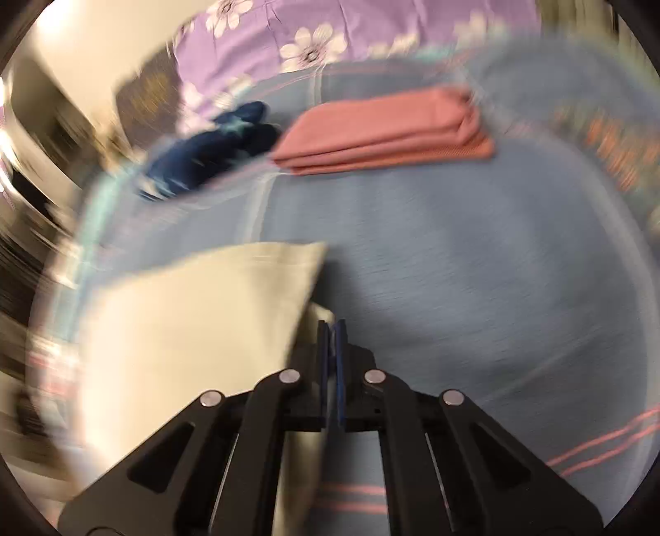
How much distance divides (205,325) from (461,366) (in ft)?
0.584

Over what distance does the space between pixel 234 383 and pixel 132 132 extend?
57.47 inches

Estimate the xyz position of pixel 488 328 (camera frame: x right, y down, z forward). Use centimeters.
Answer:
(8.6, 3.6, 11.5)

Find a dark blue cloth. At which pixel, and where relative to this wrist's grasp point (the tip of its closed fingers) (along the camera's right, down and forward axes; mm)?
[210,153], offset (-182, -202, 201)

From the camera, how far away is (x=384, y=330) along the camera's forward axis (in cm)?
14.1

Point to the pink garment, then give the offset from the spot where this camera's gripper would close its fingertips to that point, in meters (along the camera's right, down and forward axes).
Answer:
(384, 132), offset (0.046, -0.150, 0.069)

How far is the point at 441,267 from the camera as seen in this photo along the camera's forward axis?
0.476 ft

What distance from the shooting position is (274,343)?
5.59 inches

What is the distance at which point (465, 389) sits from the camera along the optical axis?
0.347 feet

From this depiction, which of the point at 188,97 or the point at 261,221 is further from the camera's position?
the point at 188,97

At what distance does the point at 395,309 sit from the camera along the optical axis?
0.145m

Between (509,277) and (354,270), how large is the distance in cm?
10.0

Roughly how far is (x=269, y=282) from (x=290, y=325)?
1.45 inches

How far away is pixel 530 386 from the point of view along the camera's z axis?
0.088 meters

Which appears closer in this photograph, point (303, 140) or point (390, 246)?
point (390, 246)

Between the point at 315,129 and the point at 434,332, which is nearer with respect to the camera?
the point at 434,332

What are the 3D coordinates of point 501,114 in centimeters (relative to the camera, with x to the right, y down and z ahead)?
(25.5, -22.0, 26.4)

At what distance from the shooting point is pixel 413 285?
0.484ft

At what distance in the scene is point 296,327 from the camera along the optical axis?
0.144 m
